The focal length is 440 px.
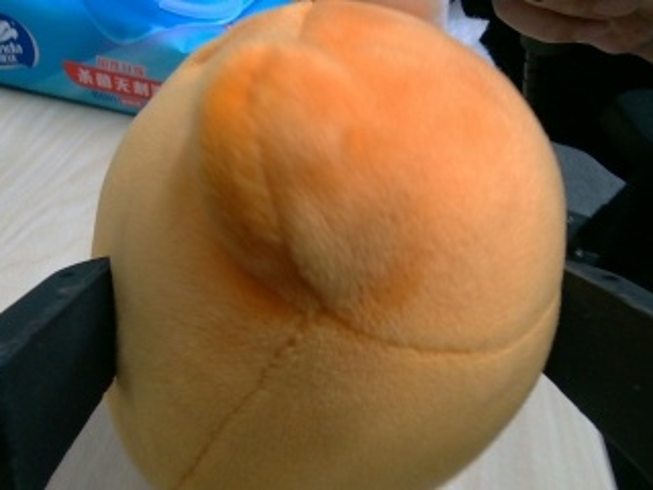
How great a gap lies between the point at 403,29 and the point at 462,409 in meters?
0.058

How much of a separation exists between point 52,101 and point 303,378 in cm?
25.6

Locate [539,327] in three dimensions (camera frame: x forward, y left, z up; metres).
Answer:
(0.077, -0.035, -0.014)

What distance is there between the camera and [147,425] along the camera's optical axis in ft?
0.238

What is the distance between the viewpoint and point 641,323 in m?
0.076

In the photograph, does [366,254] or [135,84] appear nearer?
[366,254]

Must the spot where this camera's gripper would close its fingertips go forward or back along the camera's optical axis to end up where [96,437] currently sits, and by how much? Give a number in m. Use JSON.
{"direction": "forward", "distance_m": 0.024}

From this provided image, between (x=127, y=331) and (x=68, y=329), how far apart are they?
0.43 inches

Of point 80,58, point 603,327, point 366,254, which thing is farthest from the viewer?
point 80,58

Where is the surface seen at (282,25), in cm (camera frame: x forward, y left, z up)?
(6.8, 0.7, 3.4)

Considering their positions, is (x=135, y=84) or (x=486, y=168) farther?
(x=135, y=84)

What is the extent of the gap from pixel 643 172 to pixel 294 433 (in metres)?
0.334

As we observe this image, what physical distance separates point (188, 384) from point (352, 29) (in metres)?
0.059

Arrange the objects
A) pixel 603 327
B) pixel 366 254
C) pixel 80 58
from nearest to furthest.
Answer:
pixel 366 254 → pixel 603 327 → pixel 80 58

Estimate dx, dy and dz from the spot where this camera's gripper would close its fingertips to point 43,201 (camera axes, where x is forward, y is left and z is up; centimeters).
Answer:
(8.0, 13.0, 2.8)

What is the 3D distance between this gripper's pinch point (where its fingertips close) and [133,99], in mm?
182

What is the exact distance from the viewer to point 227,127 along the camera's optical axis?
0.184 feet

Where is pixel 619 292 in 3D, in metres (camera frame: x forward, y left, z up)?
(0.081, -0.050, -0.008)

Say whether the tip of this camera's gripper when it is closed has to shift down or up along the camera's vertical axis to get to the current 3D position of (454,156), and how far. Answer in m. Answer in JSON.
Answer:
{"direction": "up", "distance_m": 0.020}

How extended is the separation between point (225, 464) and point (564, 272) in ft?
0.231

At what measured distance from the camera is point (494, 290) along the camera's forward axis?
2.59 inches

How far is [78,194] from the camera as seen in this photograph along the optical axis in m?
0.201

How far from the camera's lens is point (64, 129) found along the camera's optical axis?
227mm

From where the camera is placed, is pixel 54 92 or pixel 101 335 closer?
pixel 101 335

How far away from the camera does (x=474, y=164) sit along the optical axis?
63mm

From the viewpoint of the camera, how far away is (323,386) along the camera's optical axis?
0.062 m

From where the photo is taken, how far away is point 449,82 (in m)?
0.066
